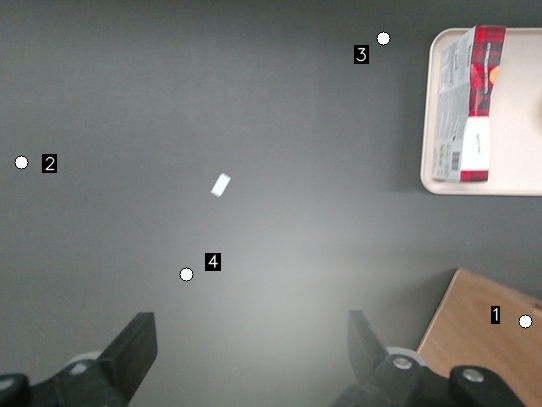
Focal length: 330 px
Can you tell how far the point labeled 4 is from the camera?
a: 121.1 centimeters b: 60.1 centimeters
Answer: b
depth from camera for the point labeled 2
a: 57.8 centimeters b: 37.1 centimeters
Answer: a
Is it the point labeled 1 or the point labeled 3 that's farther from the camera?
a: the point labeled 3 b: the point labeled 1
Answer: a
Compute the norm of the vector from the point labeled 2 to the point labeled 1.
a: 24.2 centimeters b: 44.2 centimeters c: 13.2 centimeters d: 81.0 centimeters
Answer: d
